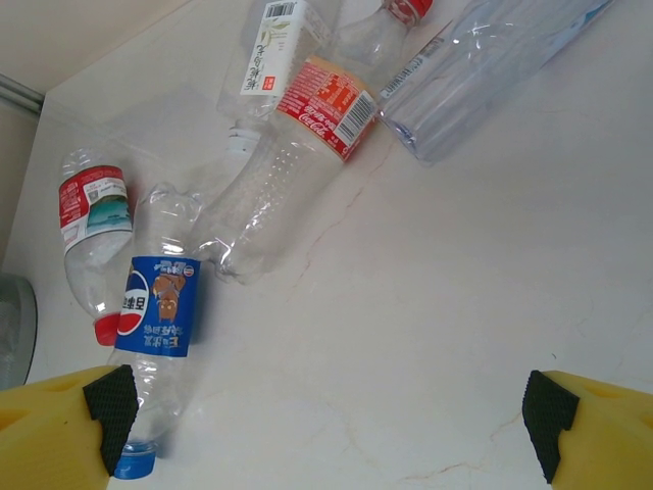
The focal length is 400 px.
The distance from the camera to the surface at (22, 429) is 6.3 cm.
The surface at (338, 162) is more remote from the camera than the surface at (566, 312) by 7.1 cm.
The distance from the camera to the surface at (287, 33) is 30.1 cm.
The range from the camera to the surface at (290, 421) is 26.9 cm.
The distance between the camera and the surface at (640, 138) comes out to 20.4 cm.
As far as I can tell, the surface at (457, 421) is 21.5 cm from the camera.
The real-world distance between the surface at (457, 421) and the surface at (287, 33) is approximately 28.7 cm.
In the real scene, the surface at (640, 138) and the surface at (338, 162) are separated by 16.8 cm, point to point.
